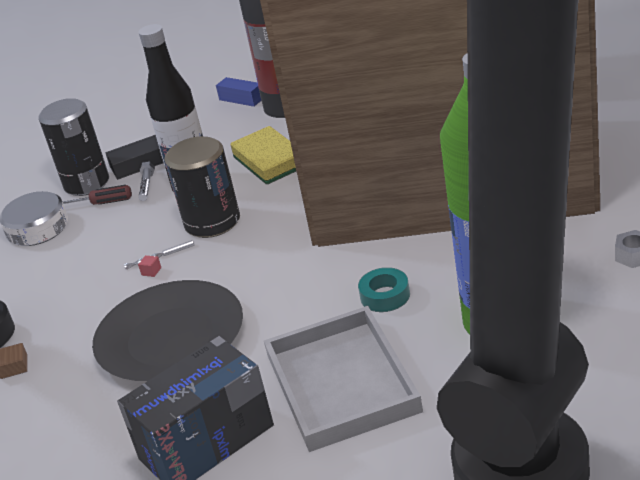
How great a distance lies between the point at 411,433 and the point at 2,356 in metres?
0.48

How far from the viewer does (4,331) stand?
1.30 m

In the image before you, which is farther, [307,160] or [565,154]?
[307,160]

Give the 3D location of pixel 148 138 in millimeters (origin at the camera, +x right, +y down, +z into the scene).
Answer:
(-245, -145, 1605)

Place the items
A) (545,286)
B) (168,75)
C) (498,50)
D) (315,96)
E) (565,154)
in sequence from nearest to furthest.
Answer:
(498,50)
(565,154)
(545,286)
(315,96)
(168,75)

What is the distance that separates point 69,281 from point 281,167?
12.46 inches

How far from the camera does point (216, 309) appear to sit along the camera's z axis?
50.46 inches

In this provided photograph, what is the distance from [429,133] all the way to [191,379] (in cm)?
40.2

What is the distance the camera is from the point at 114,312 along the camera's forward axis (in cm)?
130.0

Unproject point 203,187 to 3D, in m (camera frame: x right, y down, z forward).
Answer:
(-0.142, -0.064, 1.372)

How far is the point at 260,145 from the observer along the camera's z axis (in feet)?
5.04

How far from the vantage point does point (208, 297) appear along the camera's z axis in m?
1.30

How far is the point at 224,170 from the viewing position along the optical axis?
1385 millimetres

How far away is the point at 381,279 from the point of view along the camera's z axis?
4.171 ft

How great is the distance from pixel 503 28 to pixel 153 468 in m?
0.59

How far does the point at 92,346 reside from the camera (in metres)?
1.25

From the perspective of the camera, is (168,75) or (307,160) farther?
(168,75)
